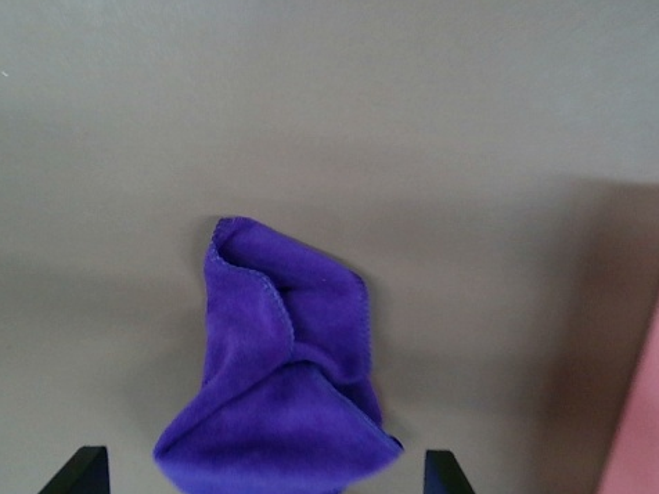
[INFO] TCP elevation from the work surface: 15 centimetres
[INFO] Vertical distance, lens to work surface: 29 centimetres
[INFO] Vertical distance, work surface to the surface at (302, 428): 4 centimetres
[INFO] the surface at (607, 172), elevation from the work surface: 0 centimetres
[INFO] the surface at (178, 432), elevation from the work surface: 7 centimetres
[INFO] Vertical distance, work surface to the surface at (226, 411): 5 centimetres
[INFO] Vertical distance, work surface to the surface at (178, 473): 7 centimetres
